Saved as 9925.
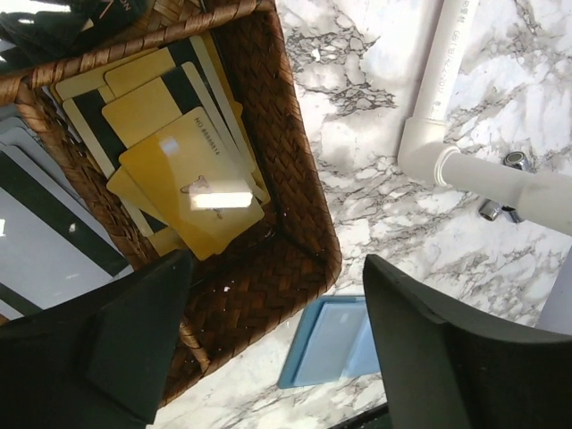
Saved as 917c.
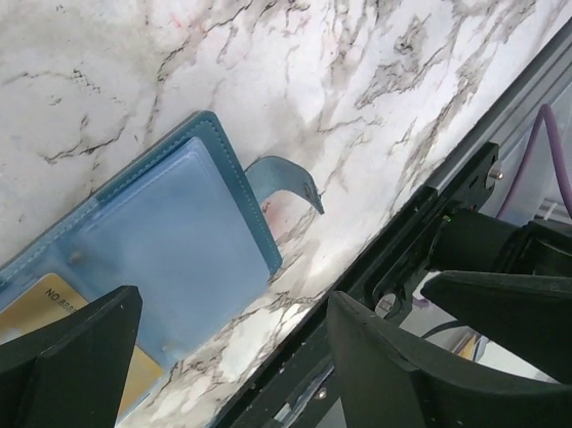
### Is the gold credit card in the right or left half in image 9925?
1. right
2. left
2

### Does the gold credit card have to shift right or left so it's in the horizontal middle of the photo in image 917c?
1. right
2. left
1

